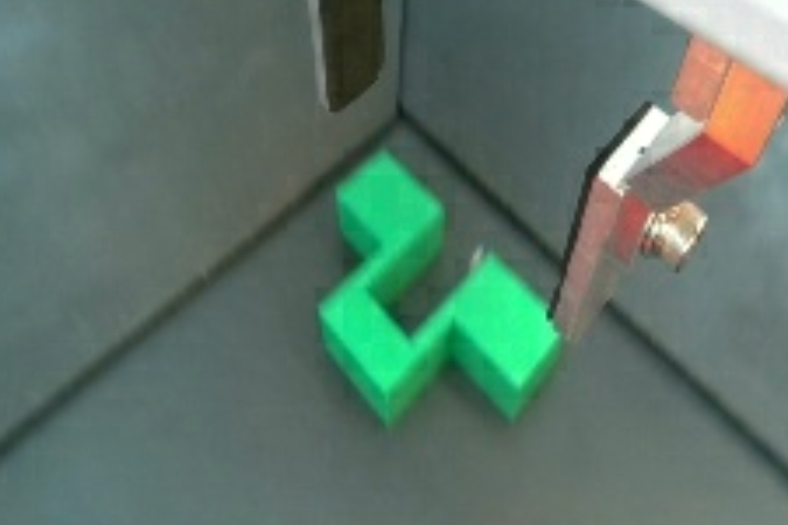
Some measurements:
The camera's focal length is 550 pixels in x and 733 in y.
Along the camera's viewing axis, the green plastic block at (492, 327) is 32.2 cm out.
